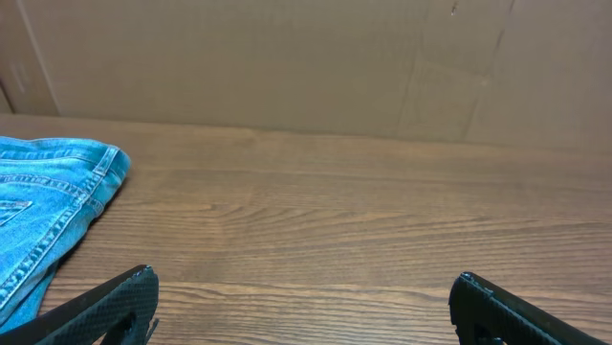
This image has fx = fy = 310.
As pictured, are the gripper fingers to the right or the left of the cloth at pixel (62, 173)? right
In this gripper-camera shot, is the waistband at pixel (88, 149) positioned more than 890mm from the fingertips, measured point to point? (yes/no) no
